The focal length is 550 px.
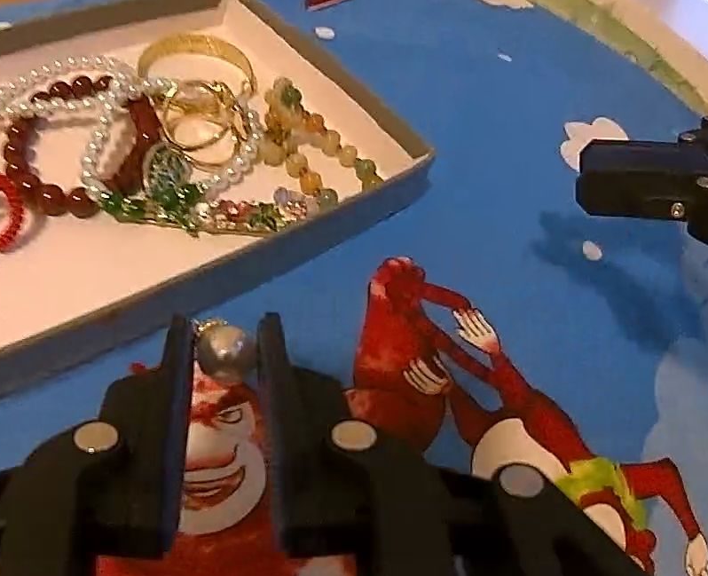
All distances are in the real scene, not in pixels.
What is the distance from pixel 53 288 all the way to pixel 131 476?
128 millimetres

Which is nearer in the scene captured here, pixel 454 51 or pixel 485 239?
pixel 485 239

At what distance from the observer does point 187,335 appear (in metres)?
0.113

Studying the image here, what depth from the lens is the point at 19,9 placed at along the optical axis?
0.248 metres

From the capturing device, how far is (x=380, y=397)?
195 millimetres

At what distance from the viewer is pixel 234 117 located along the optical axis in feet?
0.771

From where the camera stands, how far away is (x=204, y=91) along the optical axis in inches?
9.50

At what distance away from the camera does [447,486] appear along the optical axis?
8.4 centimetres

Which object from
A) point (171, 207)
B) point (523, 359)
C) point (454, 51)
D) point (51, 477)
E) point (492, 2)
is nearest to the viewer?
point (51, 477)

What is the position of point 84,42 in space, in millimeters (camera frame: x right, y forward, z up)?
(-138, 240, 128)

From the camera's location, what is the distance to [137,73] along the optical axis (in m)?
0.244

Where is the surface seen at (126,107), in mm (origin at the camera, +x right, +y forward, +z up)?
(-104, 228, 83)

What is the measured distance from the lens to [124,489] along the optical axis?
7.3 cm

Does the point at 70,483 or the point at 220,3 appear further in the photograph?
the point at 220,3

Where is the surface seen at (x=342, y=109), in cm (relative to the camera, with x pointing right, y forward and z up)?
(-0.4, 26.3, 8.8)

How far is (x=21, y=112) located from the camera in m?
0.197

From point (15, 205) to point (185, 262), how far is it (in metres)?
0.068

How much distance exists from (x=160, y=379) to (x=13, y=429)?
89 millimetres

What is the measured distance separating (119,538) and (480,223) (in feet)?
0.748

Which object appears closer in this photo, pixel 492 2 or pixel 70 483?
pixel 70 483

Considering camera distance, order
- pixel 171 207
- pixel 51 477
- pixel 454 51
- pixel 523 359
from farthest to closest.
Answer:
pixel 454 51 → pixel 523 359 → pixel 171 207 → pixel 51 477

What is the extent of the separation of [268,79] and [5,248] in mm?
168

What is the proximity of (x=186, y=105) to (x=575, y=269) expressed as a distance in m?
0.210
